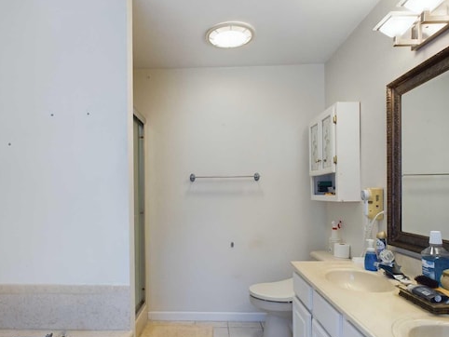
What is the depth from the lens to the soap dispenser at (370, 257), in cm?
157.3
